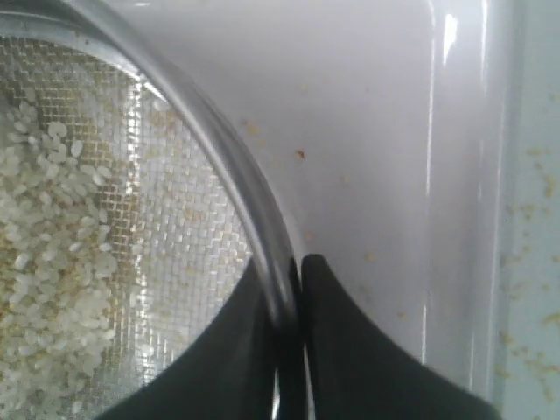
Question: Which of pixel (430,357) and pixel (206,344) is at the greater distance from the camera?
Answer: pixel (430,357)

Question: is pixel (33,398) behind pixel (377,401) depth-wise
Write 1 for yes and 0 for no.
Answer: 1

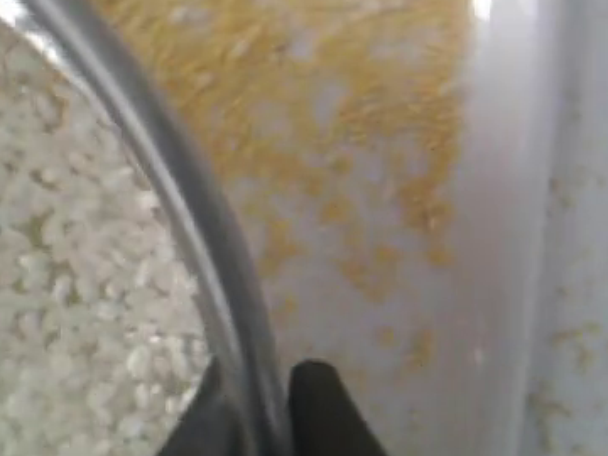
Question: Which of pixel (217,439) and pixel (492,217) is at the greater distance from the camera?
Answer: pixel (492,217)

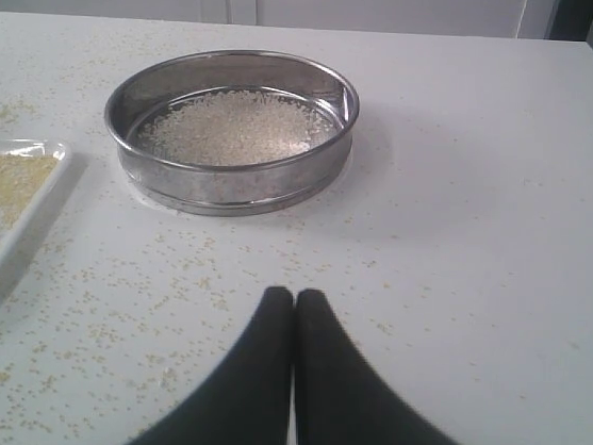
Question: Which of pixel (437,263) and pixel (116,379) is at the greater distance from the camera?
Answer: pixel (437,263)

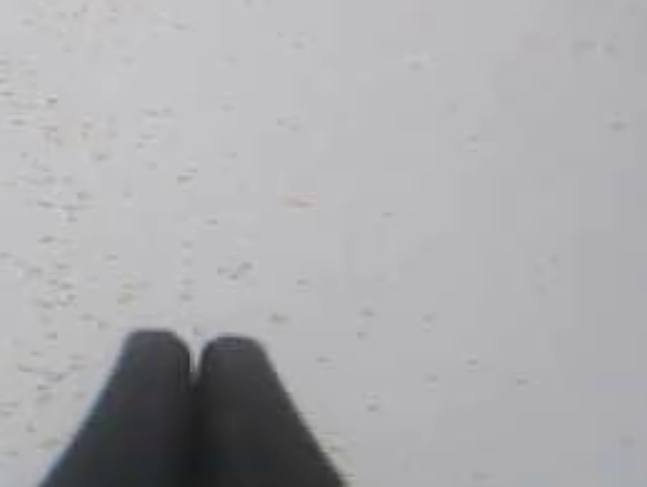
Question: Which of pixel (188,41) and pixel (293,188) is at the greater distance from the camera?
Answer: pixel (188,41)

